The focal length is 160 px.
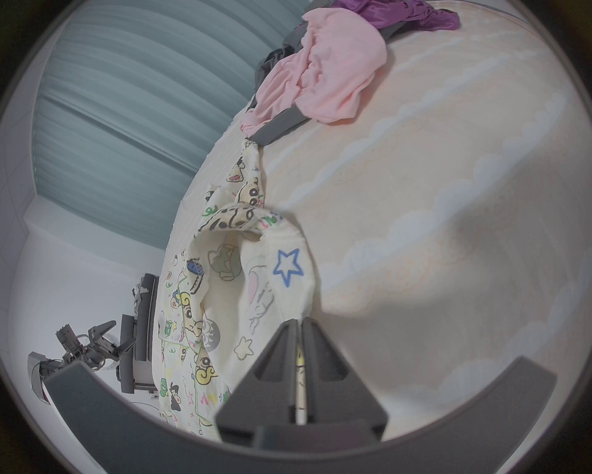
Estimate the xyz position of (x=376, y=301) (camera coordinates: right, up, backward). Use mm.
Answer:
(40, -32, -70)

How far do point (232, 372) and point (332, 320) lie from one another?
104mm

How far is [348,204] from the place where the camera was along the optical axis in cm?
10.0

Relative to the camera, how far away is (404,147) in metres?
0.083

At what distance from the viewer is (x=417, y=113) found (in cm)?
8.0

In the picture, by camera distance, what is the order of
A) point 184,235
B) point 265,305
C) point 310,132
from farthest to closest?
point 184,235 → point 310,132 → point 265,305

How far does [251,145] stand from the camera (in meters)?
0.238

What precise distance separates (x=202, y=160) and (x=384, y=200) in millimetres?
1693

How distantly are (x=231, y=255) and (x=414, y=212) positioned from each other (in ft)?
0.460

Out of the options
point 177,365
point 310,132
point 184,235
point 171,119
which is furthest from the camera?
point 171,119

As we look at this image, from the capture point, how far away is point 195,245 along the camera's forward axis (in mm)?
116

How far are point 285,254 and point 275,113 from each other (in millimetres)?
224

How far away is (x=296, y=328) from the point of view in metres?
0.077

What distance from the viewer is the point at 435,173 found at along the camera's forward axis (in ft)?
0.217

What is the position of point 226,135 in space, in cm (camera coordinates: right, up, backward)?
(-37.5, 55.0, -73.2)

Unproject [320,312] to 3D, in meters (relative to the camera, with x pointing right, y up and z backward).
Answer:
(0.015, -0.044, -0.088)

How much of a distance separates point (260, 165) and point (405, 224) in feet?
0.685

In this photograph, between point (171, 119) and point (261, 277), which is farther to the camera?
point (171, 119)

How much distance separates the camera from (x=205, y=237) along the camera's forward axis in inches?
4.73

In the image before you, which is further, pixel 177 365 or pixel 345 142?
pixel 177 365

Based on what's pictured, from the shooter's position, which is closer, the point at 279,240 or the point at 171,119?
the point at 279,240

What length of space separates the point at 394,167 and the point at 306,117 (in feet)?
0.461

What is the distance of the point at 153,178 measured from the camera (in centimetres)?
124.5
